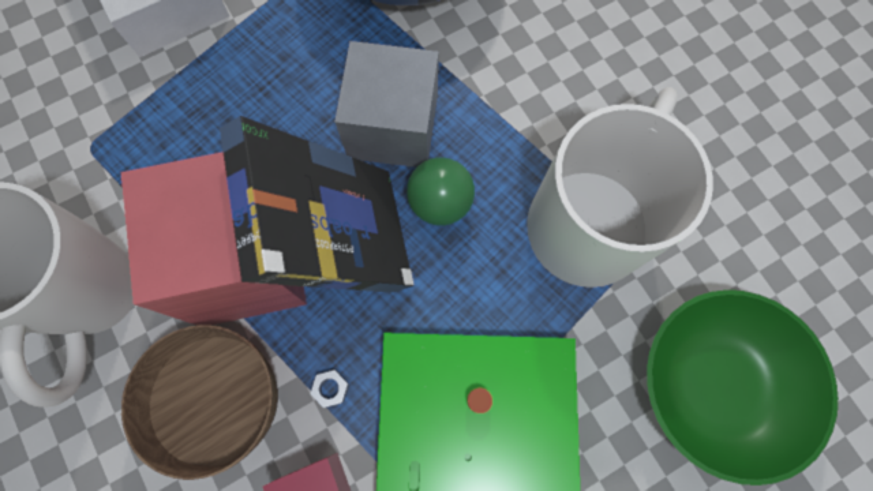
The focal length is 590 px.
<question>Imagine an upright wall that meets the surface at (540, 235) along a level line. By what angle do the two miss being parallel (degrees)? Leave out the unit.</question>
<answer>0</answer>
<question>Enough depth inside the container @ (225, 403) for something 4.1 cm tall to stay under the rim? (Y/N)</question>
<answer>N.</answer>
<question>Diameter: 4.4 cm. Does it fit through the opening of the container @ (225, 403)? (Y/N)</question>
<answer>Y.</answer>
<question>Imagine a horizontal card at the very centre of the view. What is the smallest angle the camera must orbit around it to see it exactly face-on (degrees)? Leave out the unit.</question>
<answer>15</answer>
